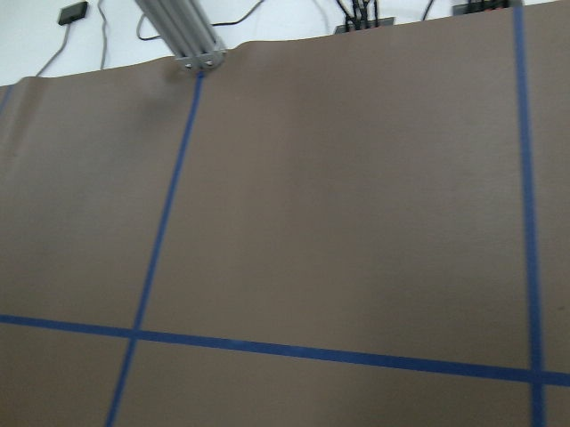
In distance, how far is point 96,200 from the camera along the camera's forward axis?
579 millimetres

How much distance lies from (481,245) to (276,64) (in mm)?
354

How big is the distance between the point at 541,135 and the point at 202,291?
391mm

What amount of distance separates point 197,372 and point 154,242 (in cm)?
17.1

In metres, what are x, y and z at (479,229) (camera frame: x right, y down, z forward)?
(0.186, 0.017, 0.392)

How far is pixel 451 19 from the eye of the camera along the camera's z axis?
1.633 feet

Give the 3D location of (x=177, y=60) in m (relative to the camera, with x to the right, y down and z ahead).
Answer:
(-0.152, -0.215, 0.580)

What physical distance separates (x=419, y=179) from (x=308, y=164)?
127 mm

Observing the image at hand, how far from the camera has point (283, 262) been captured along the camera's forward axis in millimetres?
447

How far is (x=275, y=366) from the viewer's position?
40.6cm

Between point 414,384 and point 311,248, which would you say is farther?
point 311,248

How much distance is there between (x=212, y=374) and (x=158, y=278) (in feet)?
0.44

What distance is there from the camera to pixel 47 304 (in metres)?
0.54

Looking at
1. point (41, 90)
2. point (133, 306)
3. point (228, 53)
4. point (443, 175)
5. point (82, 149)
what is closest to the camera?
point (443, 175)

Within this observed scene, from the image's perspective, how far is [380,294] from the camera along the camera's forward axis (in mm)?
400

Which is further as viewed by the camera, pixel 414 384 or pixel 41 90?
pixel 41 90

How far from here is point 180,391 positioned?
429 mm

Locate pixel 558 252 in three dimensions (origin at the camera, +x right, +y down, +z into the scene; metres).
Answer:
(0.242, 0.036, 0.363)

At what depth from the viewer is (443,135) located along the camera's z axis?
1.453 ft

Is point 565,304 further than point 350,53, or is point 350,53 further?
point 350,53

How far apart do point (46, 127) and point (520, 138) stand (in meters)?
0.69

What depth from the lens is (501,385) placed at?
1.112 ft

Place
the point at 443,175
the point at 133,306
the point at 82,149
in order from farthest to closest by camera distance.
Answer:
the point at 82,149
the point at 133,306
the point at 443,175
